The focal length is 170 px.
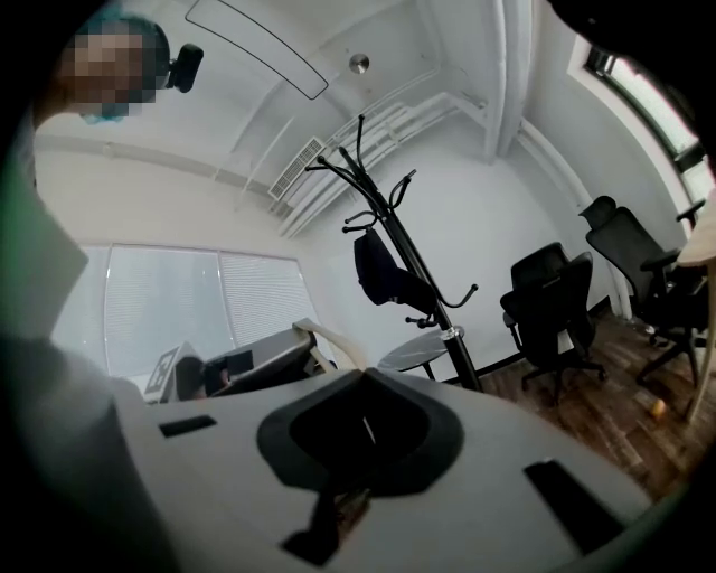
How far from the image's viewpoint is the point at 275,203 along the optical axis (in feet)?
7.841

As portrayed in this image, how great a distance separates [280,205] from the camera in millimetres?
2419

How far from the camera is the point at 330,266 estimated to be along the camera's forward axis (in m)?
2.505

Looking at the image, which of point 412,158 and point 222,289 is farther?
point 412,158

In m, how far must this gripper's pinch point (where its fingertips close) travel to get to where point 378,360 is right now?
2.185

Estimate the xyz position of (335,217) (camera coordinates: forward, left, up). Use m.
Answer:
(2.467, 0.415, 1.018)

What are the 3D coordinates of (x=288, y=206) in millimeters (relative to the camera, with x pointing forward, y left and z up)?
(2458, 1195, 1254)

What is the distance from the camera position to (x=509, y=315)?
2.389 feet

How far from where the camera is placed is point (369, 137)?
1.559 metres

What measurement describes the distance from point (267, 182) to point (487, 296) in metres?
3.201

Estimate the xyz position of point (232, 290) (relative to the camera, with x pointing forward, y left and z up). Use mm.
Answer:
(1509, 1357, -65)

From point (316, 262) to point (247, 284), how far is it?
1.174 m

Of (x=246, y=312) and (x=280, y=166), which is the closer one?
(x=246, y=312)

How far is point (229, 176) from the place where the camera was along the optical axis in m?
1.844

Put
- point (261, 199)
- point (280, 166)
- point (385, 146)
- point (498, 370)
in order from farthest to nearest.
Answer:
point (261, 199), point (280, 166), point (385, 146), point (498, 370)

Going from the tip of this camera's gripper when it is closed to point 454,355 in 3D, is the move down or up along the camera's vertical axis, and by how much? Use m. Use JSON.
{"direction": "down", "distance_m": 0.134}

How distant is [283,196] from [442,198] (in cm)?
192.9

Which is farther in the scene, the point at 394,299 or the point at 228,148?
the point at 228,148

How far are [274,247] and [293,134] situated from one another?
5.045ft

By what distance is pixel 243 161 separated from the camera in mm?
1686

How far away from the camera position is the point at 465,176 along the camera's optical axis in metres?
1.509

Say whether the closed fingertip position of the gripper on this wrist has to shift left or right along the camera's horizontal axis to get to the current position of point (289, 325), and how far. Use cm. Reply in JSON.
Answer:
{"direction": "left", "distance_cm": 85.1}

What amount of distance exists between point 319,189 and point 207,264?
156.3 cm

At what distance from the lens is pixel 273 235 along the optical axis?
2287 millimetres

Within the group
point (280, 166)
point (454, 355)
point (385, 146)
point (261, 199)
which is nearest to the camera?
point (454, 355)

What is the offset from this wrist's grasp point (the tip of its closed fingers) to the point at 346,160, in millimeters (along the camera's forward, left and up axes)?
(453, 54, 525)

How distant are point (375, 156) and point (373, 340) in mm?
2304
